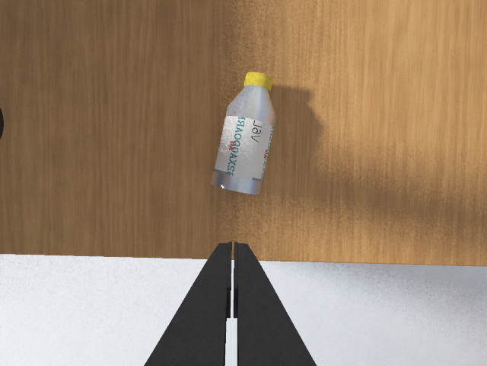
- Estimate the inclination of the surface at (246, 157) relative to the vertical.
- 77°
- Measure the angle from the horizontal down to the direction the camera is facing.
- 87°
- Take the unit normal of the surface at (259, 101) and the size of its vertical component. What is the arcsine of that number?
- 57°
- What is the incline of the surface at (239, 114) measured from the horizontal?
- 24°
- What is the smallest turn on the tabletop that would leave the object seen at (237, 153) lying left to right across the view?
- 78°
